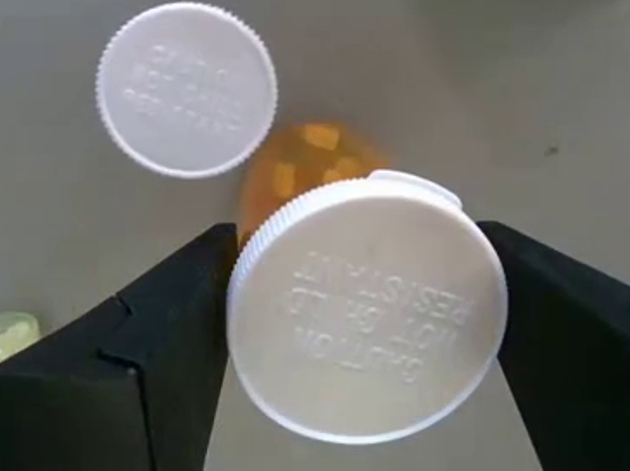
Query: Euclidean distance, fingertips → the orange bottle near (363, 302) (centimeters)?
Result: It measures 2.5 centimeters.
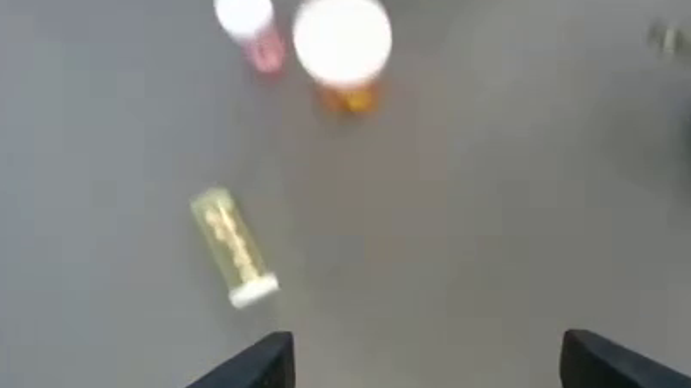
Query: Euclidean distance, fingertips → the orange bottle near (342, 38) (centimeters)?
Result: It measures 19.4 centimeters.
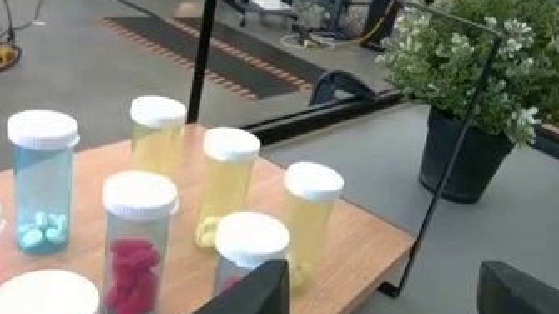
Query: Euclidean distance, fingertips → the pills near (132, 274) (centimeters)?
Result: It measures 14.1 centimeters.
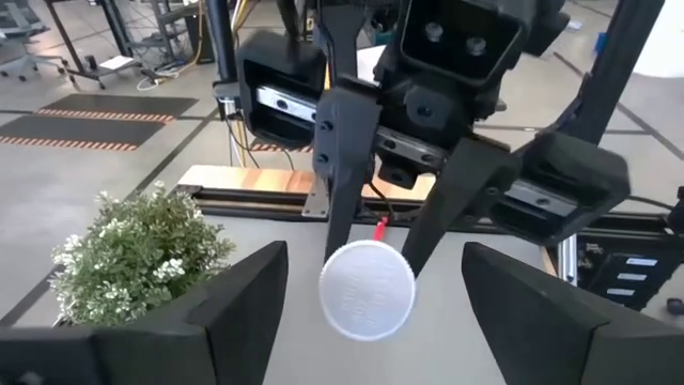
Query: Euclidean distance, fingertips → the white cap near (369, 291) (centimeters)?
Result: It measures 1.7 centimeters.
